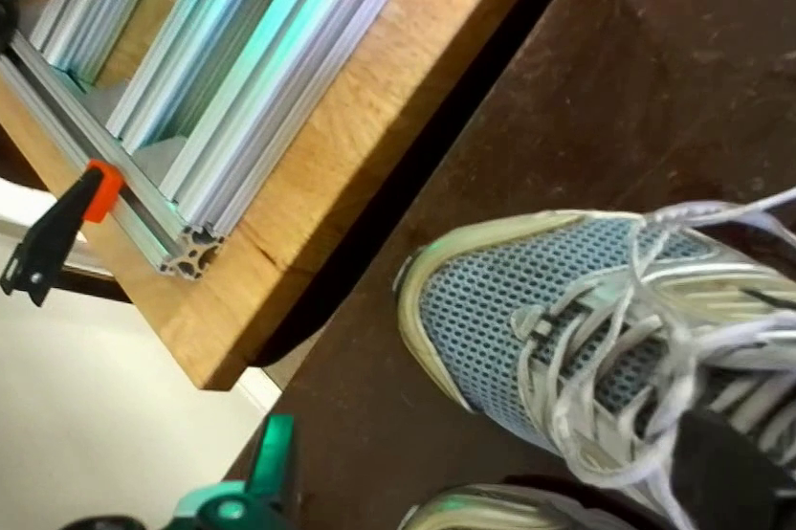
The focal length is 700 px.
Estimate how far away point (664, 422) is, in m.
0.191
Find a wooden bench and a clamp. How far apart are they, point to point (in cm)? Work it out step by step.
Wooden bench: pixel (336, 153), depth ≈ 41.6 cm
Clamp: pixel (54, 230), depth ≈ 45.1 cm
Gap across the image ≈ 18.7 cm
Depth gap = 45.1 − 41.6 = 3.5 cm
Straight-line distance = √(gap across the image² + depth gap²) = √(18.7² + 3.5²) = 19.0 cm
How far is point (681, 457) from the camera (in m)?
0.157
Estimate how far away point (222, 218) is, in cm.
44.1
